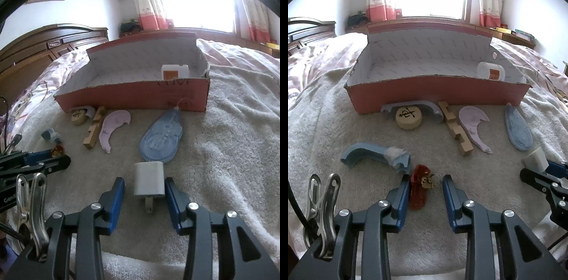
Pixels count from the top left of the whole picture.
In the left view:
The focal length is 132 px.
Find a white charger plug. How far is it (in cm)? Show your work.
Position in the image: (148, 181)
Endpoints: (134, 187), (164, 187)
Size in the image = 164 - 134 = 30 px
Physical size ≈ 2.4 cm
Depth = focal length * physical size / size in the image = 132 * 2.4 / 30 = 10.6 cm
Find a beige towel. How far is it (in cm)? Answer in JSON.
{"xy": [245, 140], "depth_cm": 12.7}
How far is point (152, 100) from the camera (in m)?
0.171
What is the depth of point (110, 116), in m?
0.187
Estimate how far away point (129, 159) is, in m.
0.147
